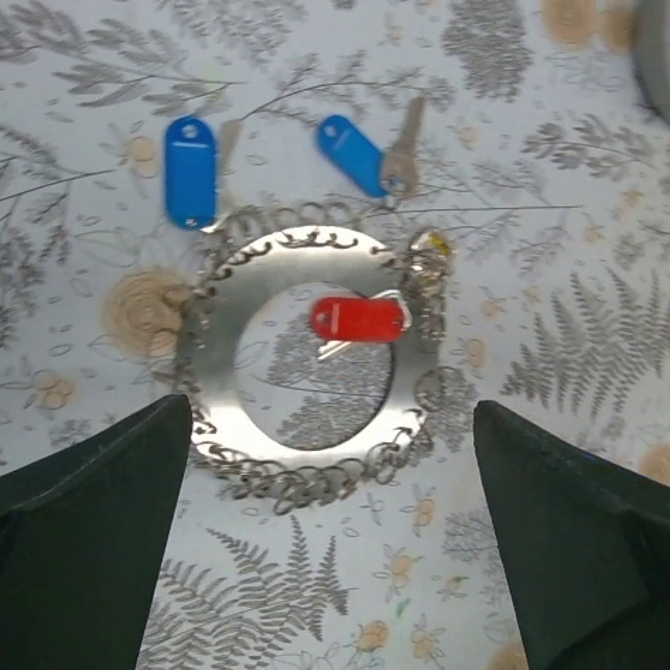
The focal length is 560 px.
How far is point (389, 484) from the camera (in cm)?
30.9
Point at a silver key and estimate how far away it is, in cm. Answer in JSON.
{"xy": [397, 168], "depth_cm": 28.3}
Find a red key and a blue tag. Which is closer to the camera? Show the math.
Red key: pixel (341, 318), depth ≈ 27.8 cm
Blue tag: pixel (191, 151), depth ≈ 24.0 cm
Depths: 24.0 < 27.8
Answer: blue tag
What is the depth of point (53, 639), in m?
0.08
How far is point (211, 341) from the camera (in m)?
0.26
